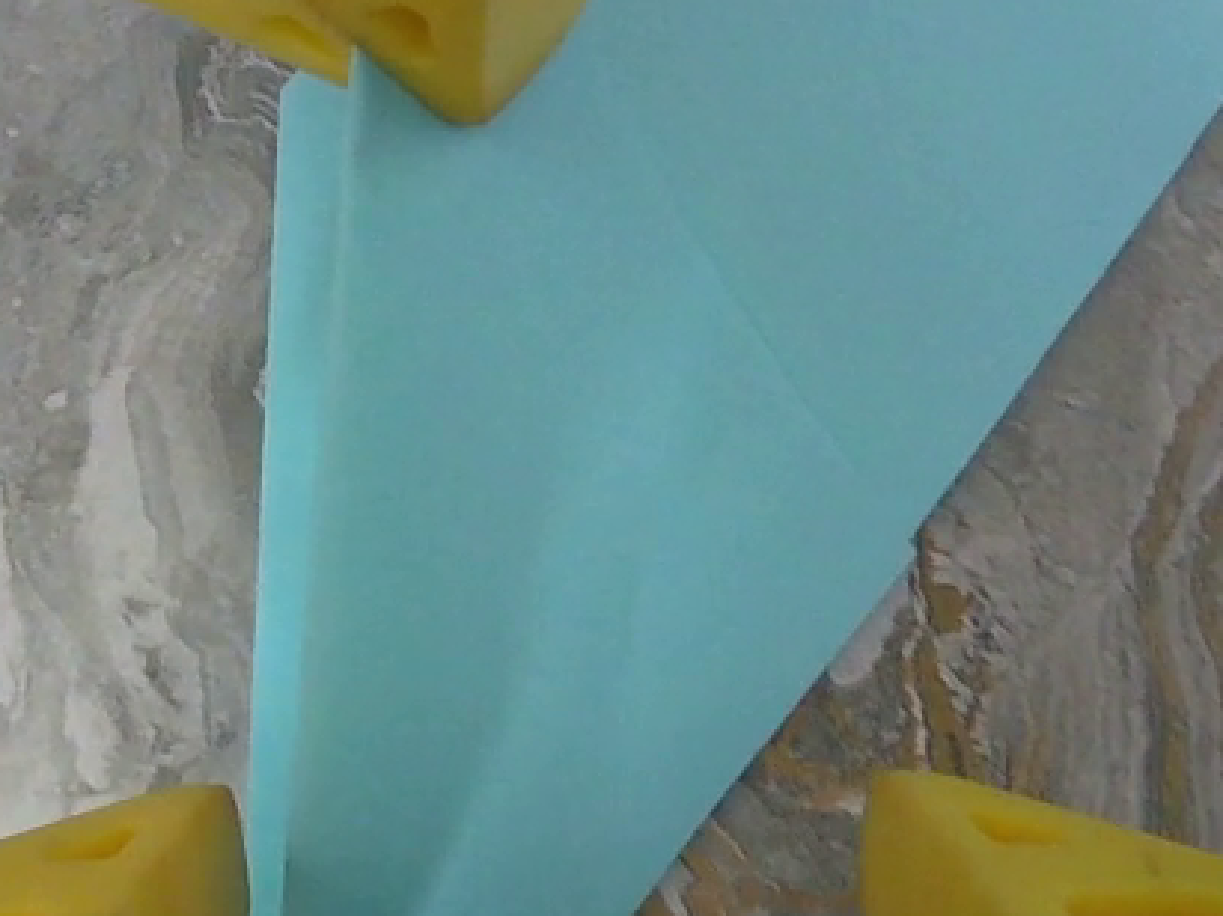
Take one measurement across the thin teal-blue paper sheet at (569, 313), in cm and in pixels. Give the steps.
True span ≈ 9.2 cm
Endpoints: (284, 116), (905, 547)
Span in pixels = sqrt((905 - 284)^2 + (547 - 116)^2) = 756 px
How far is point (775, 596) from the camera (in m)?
0.12
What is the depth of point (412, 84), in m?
0.09
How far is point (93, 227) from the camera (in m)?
0.14
